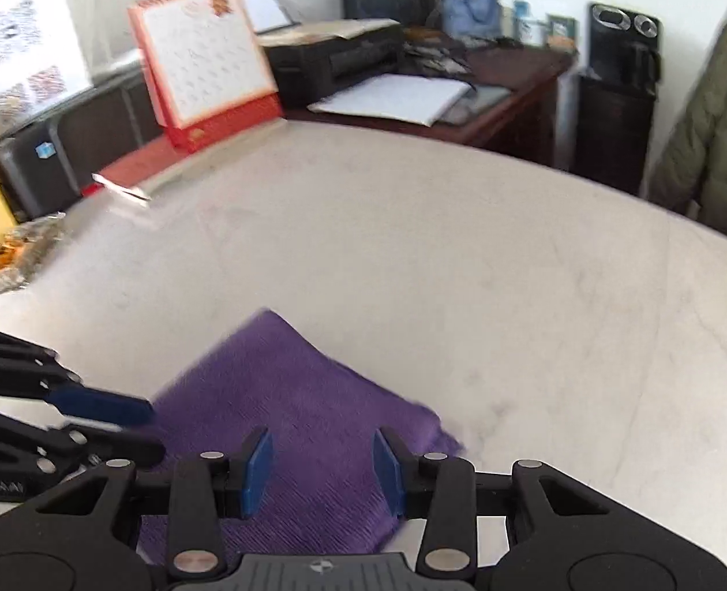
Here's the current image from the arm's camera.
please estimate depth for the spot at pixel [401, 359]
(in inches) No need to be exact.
about 11 inches
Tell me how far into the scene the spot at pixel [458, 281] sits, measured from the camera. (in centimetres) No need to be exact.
about 34 centimetres
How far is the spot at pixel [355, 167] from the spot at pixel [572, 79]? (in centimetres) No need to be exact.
about 149 centimetres
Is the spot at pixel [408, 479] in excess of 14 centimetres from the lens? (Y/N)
N
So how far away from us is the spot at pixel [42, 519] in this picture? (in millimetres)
about 50 millimetres
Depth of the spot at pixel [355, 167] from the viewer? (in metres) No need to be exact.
about 0.52 metres
